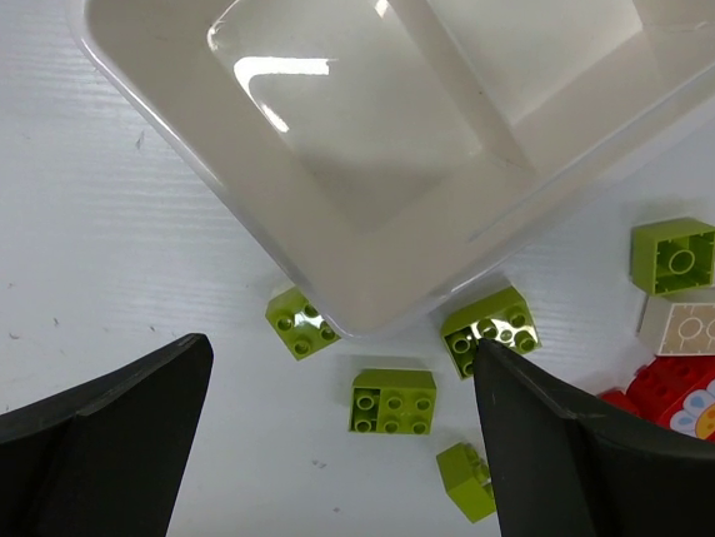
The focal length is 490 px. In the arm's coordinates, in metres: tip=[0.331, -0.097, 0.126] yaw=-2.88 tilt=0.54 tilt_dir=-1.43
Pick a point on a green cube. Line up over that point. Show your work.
Green cube: at (673, 254)
Going straight down, the gripper lands at: (334, 317)
Offset right in the picture ≈ 0.171 m
Offset up in the picture ≈ 0.002 m
Picture right, in the arm's axes = (cos(yaw), sin(yaw)) = (cos(-2.88), sin(-2.88)) = (-0.966, -0.259)
Picture up, in the arm's axes = (-sin(yaw), cos(yaw)) = (0.259, -0.966)
Move = offset right × picture right + offset up × picture up = 0.171 × (-0.966, -0.259) + 0.002 × (0.259, -0.966) = (-0.165, -0.046) m
Goal = tip + move = (0.331, -0.097) + (-0.165, -0.046) = (0.166, -0.143) m
Distance to move = √((-0.165)² + (-0.046)²) = 0.171 m
Already lined up (within 0.02 m)? 0.171 ≥ 0.02, so no
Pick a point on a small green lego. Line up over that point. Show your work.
Small green lego: at (303, 327)
Going straight down, the gripper lands at: (334, 317)
Offset right in the picture ≈ -0.015 m
Offset up in the picture ≈ -0.035 m
Picture right, in the arm's axes = (cos(yaw), sin(yaw)) = (cos(-2.88), sin(-2.88)) = (-0.966, -0.259)
Picture up, in the arm's axes = (-sin(yaw), cos(yaw)) = (0.259, -0.966)
Move = offset right × picture right + offset up × picture up = -0.015 × (-0.966, -0.259) + (-0.035) × (0.259, -0.966) = (0.005, 0.038) m
Goal = tip + move = (0.331, -0.097) + (0.005, 0.038) = (0.336, -0.059) m
Distance to move = √(0.005² + 0.038²) = 0.038 m
Already lined up (within 0.02 m)? 0.038 ≥ 0.02, so no
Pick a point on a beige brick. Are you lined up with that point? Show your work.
Beige brick: at (696, 327)
Going straight down, the gripper lands at: (334, 317)
Offset right in the picture ≈ 0.195 m
Offset up in the picture ≈ -0.040 m
Picture right, in the arm's axes = (cos(yaw), sin(yaw)) = (cos(-2.88), sin(-2.88)) = (-0.966, -0.259)
Picture up, in the arm's axes = (-sin(yaw), cos(yaw)) = (0.259, -0.966)
Move = offset right × picture right + offset up × picture up = 0.195 × (-0.966, -0.259) + (-0.040) × (0.259, -0.966) = (-0.199, -0.012) m
Goal = tip + move = (0.331, -0.097) + (-0.199, -0.012) = (0.132, -0.109) m
Distance to move = √((-0.199)² + (-0.012)²) = 0.199 m
Lined up (within 0.02 m)? 0.199 ≥ 0.02, so no
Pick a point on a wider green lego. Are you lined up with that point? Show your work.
Wider green lego: at (394, 402)
Going straight down, the gripper lands at: (334, 317)
Offset right in the picture ≈ 0.034 m
Offset up in the picture ≈ -0.084 m
Picture right, in the arm's axes = (cos(yaw), sin(yaw)) = (cos(-2.88), sin(-2.88)) = (-0.966, -0.259)
Picture up, in the arm's axes = (-sin(yaw), cos(yaw)) = (0.259, -0.966)
Move = offset right × picture right + offset up × picture up = 0.034 × (-0.966, -0.259) + (-0.084) × (0.259, -0.966) = (-0.055, 0.072) m
Goal = tip + move = (0.331, -0.097) + (-0.055, 0.072) = (0.276, -0.025) m
Distance to move = √((-0.055)² + 0.072²) = 0.091 m
Lined up (within 0.02 m)? 0.091 ≥ 0.02, so no
